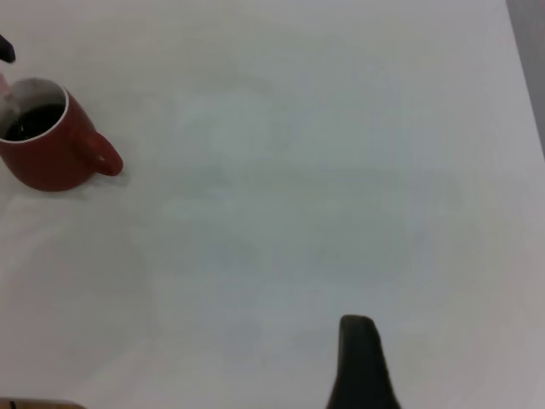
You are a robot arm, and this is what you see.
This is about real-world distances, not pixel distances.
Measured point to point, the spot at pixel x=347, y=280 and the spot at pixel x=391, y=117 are 0.21 m apart.
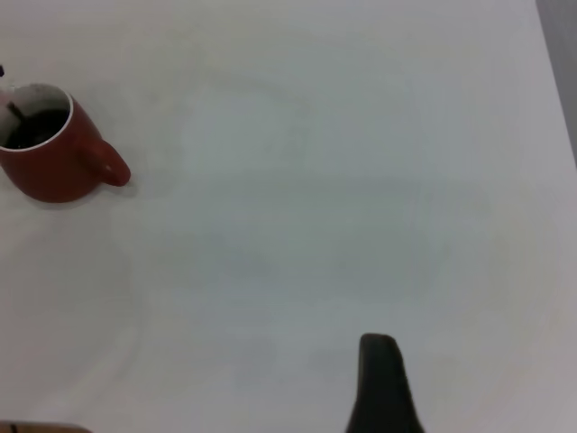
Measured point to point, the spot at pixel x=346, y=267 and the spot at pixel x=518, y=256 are 0.16 m apart.
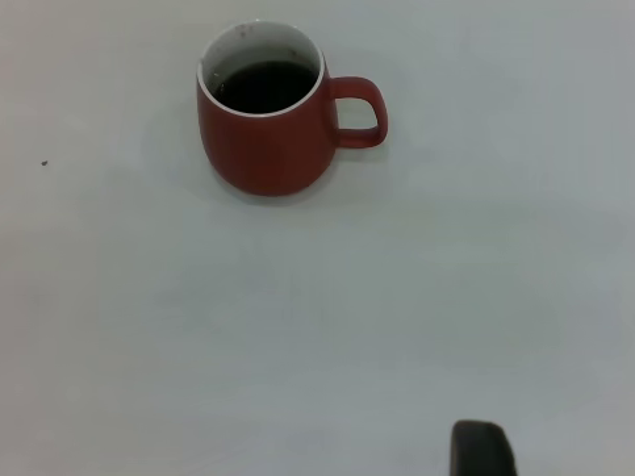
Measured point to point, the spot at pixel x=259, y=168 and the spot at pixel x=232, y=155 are 0.02 m apart.
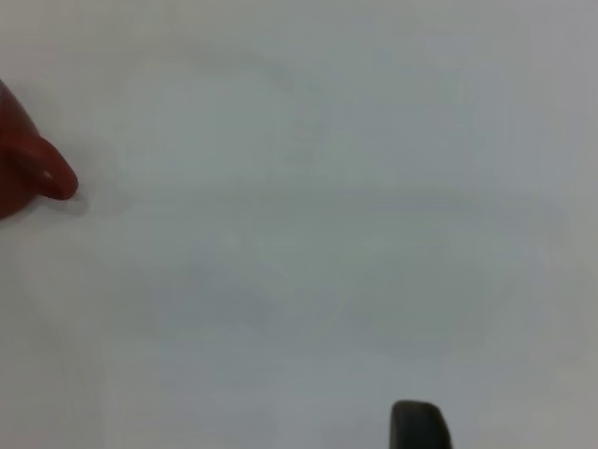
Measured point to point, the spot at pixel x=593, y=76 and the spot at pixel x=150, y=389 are 0.43 m apart.
